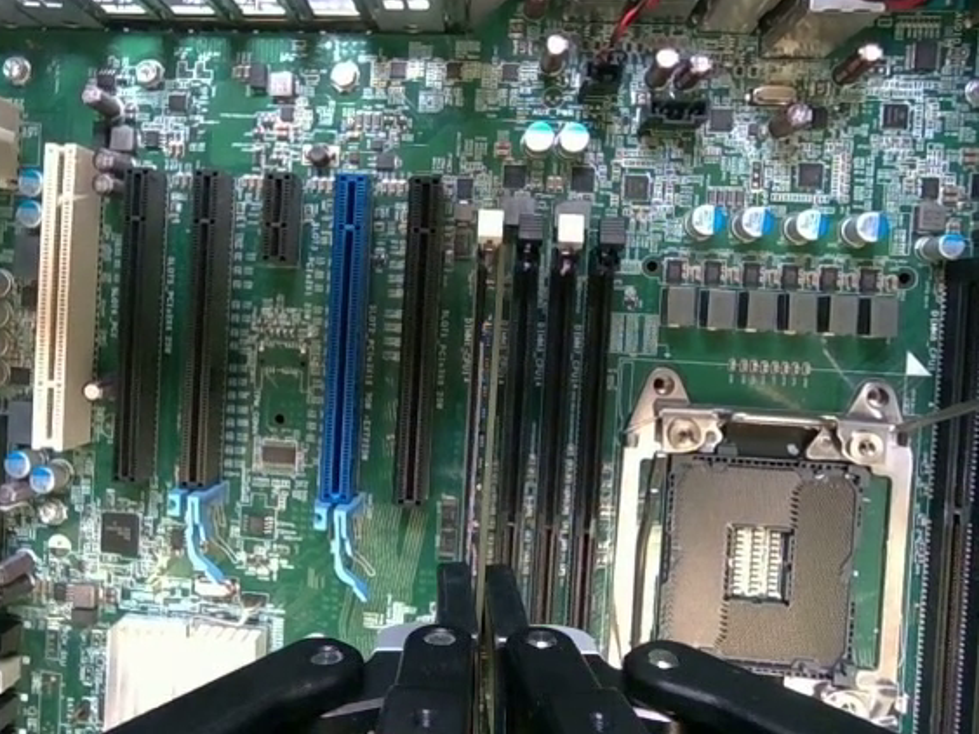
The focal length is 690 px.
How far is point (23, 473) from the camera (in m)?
0.198
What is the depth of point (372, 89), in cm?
19.6
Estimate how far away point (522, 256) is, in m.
0.182
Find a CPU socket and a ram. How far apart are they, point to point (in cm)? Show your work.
CPU socket: at (762, 553), depth ≈ 18.6 cm
Ram: at (480, 406), depth ≈ 19.3 cm
Gap across the image ≈ 8.6 cm
Depth gap = 19.3 - 18.6 = 0.7 cm
Straight-line distance = √(gap across the image² + depth gap²) = √(8.6² + 0.7²) = 8.6 cm
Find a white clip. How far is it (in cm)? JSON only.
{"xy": [491, 223], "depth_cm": 17.5}
